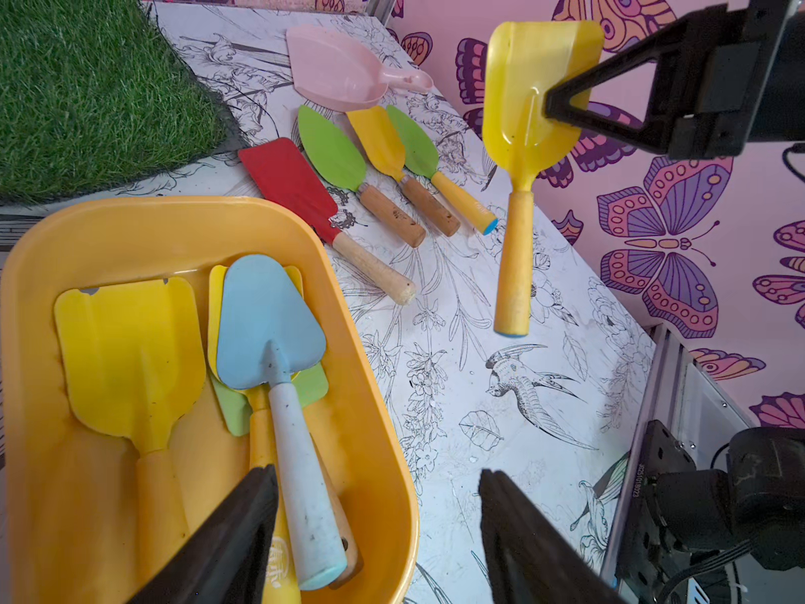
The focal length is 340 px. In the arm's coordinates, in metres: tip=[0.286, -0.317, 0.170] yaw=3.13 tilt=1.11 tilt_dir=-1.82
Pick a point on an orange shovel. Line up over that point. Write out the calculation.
Orange shovel: pixel (378, 137)
Going straight down, the gripper lands at: (293, 510)
Error right in the picture ≈ 0.056 m
Error up in the picture ≈ 0.365 m
Picture right, in the arm's axes = (cos(yaw), sin(yaw)) = (cos(3.13), sin(3.13)) = (-1.000, 0.012)
Picture up, in the arm's axes = (-sin(yaw), cos(yaw)) = (-0.012, -1.000)
Move = error right × picture right + error up × picture up = 0.056 × (-1.000, 0.012) + 0.365 × (-0.012, -1.000) = (-0.060, -0.364) m
Goal = tip + move = (0.286, -0.317) + (-0.060, -0.364) = (0.226, -0.681) m
Distance to move = √((-0.060)² + (-0.364)²) = 0.369 m
Lined up before the move (within 0.02 m)? 0.369 ≥ 0.02, so no
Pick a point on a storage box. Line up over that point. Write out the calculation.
Storage box: pixel (133, 231)
Going straight down, the gripper lands at: (293, 510)
Error right in the picture ≈ -0.117 m
Error up in the picture ≈ 0.134 m
Picture right, in the arm's axes = (cos(yaw), sin(yaw)) = (cos(3.13), sin(3.13)) = (-1.000, 0.012)
Picture up, in the arm's axes = (-sin(yaw), cos(yaw)) = (-0.012, -1.000)
Move = error right × picture right + error up × picture up = -0.117 × (-1.000, 0.012) + 0.134 × (-0.012, -1.000) = (0.115, -0.135) m
Goal = tip + move = (0.286, -0.317) + (0.115, -0.135) = (0.401, -0.452) m
Distance to move = √(0.115² + (-0.135)²) = 0.177 m
Lined up before the move (within 0.02 m)? 0.177 ≥ 0.02, so no
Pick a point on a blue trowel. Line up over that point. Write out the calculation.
Blue trowel: pixel (269, 324)
Going straight down, the gripper lands at: (293, 510)
Error right in the picture ≈ -0.026 m
Error up in the picture ≈ 0.106 m
Picture right, in the arm's axes = (cos(yaw), sin(yaw)) = (cos(3.13), sin(3.13)) = (-1.000, 0.012)
Picture up, in the arm's axes = (-sin(yaw), cos(yaw)) = (-0.012, -1.000)
Move = error right × picture right + error up × picture up = -0.026 × (-1.000, 0.012) + 0.106 × (-0.012, -1.000) = (0.025, -0.106) m
Goal = tip + move = (0.286, -0.317) + (0.025, -0.106) = (0.311, -0.423) m
Distance to move = √(0.025² + (-0.106)²) = 0.109 m
Lined up before the move (within 0.02 m)? 0.109 ≥ 0.02, so no
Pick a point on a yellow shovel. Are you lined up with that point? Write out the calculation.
Yellow shovel: pixel (514, 271)
Going straight down, the gripper lands at: (293, 510)
Error right in the picture ≈ 0.124 m
Error up in the picture ≈ 0.138 m
Picture right, in the arm's axes = (cos(yaw), sin(yaw)) = (cos(3.13), sin(3.13)) = (-1.000, 0.012)
Picture up, in the arm's axes = (-sin(yaw), cos(yaw)) = (-0.012, -1.000)
Move = error right × picture right + error up × picture up = 0.124 × (-1.000, 0.012) + 0.138 × (-0.012, -1.000) = (-0.126, -0.137) m
Goal = tip + move = (0.286, -0.317) + (-0.126, -0.137) = (0.160, -0.454) m
Distance to move = √((-0.126)² + (-0.137)²) = 0.186 m
Lined up (within 0.02 m)? 0.186 ≥ 0.02, so no
